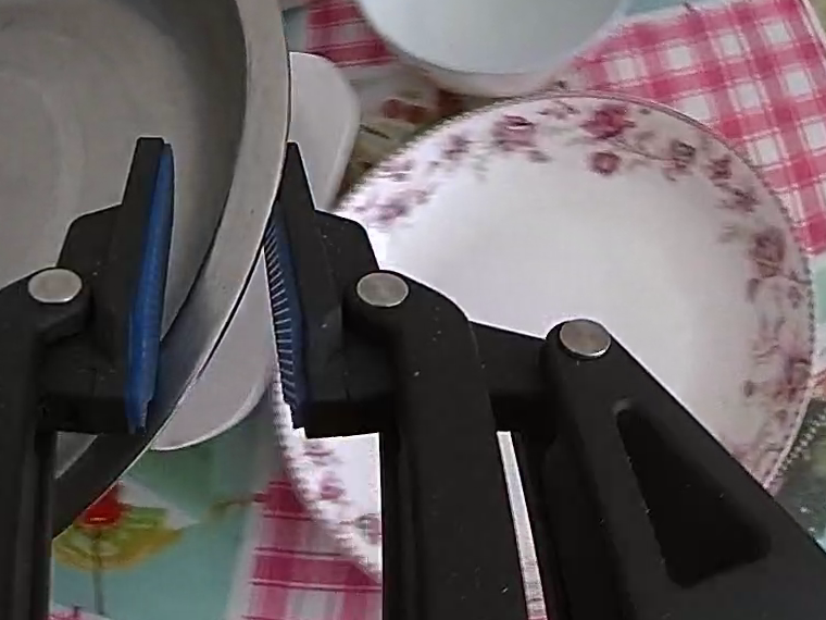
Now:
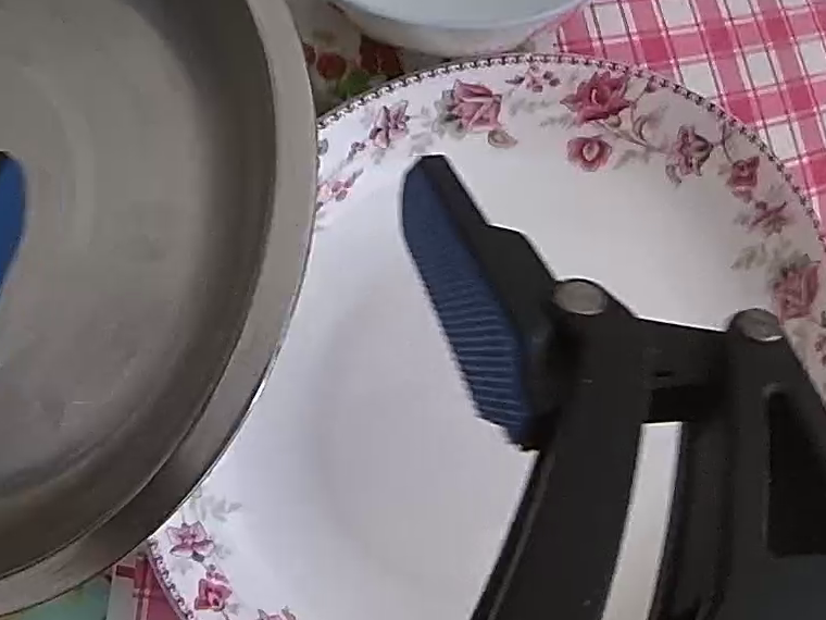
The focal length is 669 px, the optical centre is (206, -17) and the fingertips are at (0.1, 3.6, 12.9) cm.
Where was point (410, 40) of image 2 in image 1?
[470, 87]
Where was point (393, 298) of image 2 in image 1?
[463, 272]
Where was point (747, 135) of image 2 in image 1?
[720, 139]
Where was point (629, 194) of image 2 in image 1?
[637, 191]
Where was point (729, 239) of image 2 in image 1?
[714, 219]
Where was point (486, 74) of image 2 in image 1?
[522, 108]
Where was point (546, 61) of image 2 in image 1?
[567, 96]
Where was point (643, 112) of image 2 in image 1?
[642, 130]
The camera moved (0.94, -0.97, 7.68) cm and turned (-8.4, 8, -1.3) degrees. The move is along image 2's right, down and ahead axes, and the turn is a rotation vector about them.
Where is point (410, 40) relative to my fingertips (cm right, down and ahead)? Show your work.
In image 1: (470, 87)
Lens distortion: too large to triangulate
Depth by eye ≈ 15.7 cm
Right of the camera ≈ 5.0 cm
Down from the camera ≈ 1.4 cm
Offset = (right, down, depth) − fingertips = (5.0, 1.4, 15.7) − (0.1, 3.6, 12.9) = (4.9, -2.2, 2.8) cm
Between the fingers? no
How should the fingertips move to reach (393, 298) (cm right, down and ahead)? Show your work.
In image 1: (463, 272)
Lens distortion: too large to triangulate
Depth by eye ≈ 15.5 cm
Right of the camera ≈ 4.9 cm
Down from the camera ≈ 8.2 cm
Offset = (right, down, depth) − fingertips = (4.9, 8.2, 15.5) − (0.1, 3.6, 12.9) = (4.8, 4.6, 2.6) cm
Between the fingers? no
